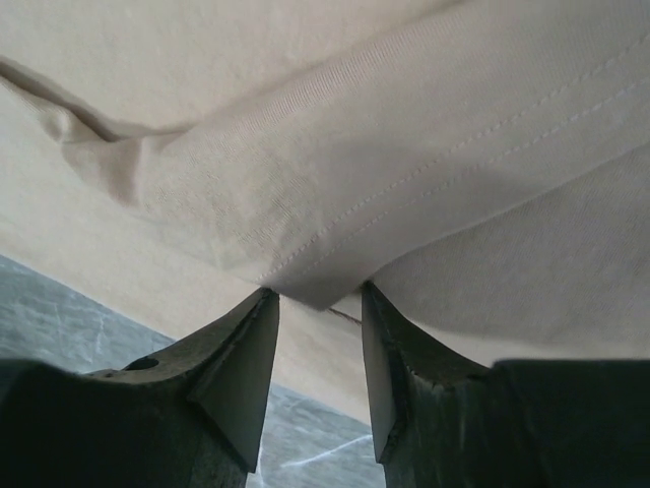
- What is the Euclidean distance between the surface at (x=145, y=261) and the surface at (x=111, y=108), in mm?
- Around 72 mm, point to point.
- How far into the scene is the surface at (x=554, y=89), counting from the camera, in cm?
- 9.2 cm.
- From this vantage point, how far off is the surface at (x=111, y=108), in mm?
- I'd estimate 137 mm.
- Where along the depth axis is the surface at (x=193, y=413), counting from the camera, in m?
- 0.063 m from the camera.
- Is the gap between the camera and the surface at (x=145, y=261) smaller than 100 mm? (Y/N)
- N
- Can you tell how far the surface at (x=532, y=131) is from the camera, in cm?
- The depth is 9.8 cm.
